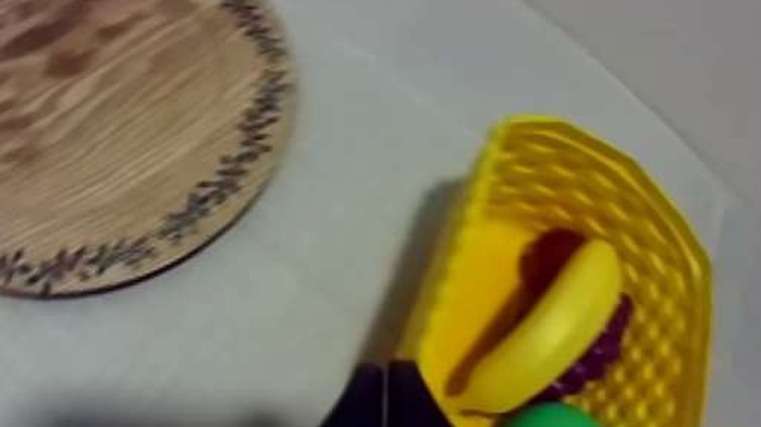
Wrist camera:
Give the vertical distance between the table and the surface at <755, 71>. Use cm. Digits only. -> 11.2
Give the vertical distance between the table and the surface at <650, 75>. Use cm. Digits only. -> 2.7
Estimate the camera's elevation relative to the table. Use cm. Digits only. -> 31.2
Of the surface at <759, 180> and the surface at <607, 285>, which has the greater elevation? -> surface at <607, 285>
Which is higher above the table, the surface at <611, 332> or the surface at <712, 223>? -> surface at <611, 332>
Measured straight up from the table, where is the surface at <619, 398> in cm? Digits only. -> 3.6
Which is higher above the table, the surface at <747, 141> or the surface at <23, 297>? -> surface at <747, 141>
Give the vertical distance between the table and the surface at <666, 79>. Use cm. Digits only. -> 3.6
